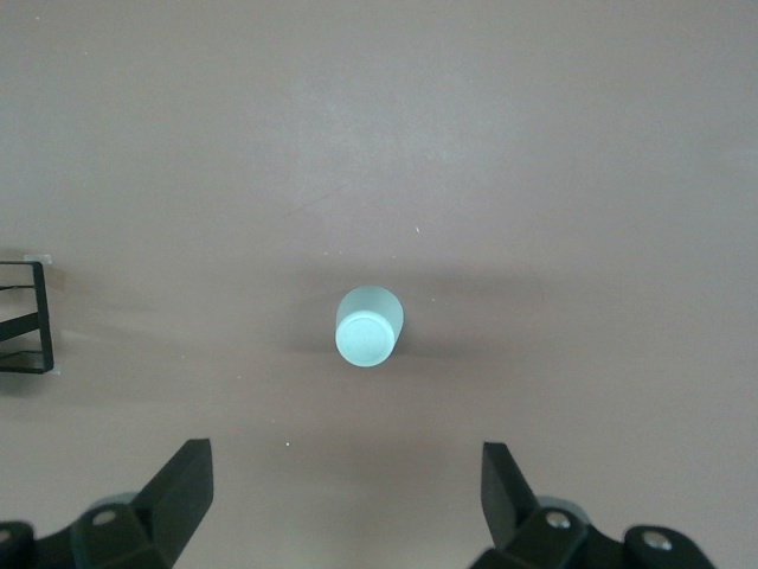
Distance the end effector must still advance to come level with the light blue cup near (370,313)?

27.6 centimetres

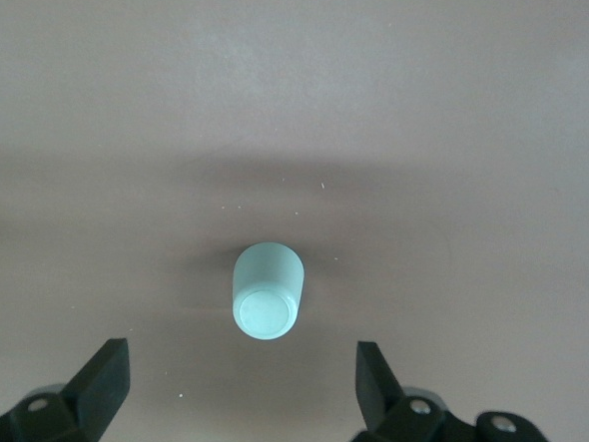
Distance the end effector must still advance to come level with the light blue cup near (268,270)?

19.1 centimetres

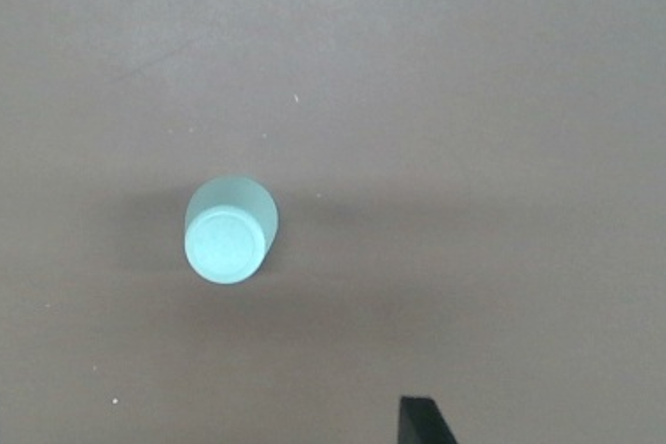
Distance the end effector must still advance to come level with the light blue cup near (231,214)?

31.1 centimetres

